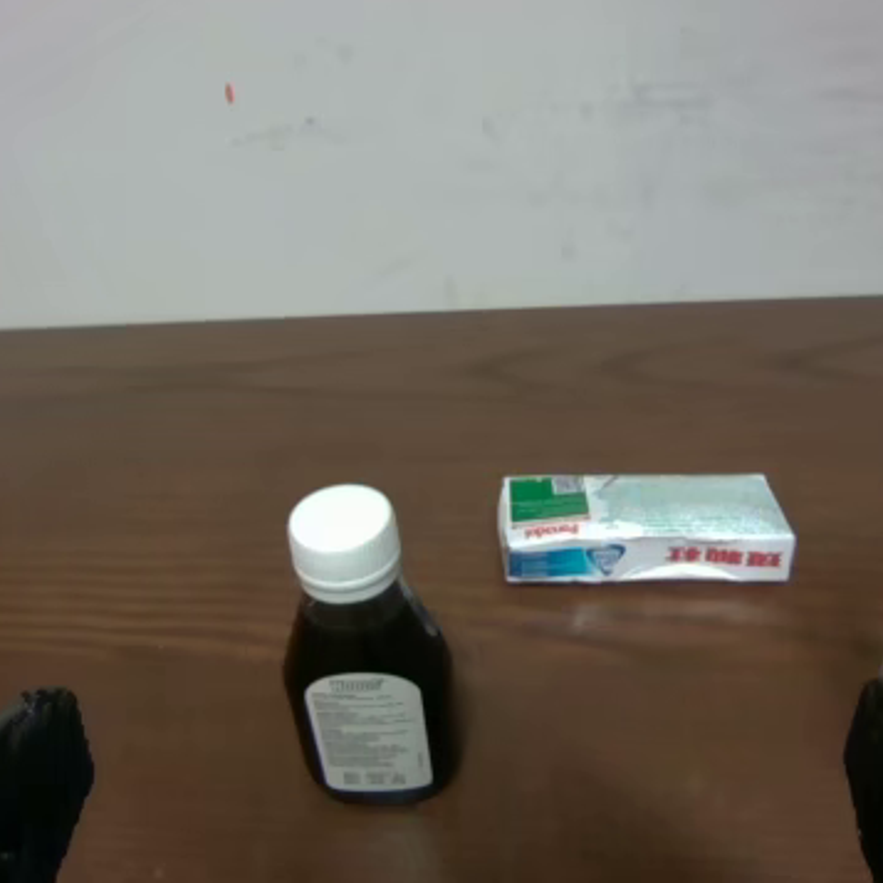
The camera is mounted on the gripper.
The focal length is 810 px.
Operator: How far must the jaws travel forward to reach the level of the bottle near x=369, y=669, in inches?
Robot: 4.3
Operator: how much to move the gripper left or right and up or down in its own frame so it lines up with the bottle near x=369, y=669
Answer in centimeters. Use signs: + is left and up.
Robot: 2.2, -9.0
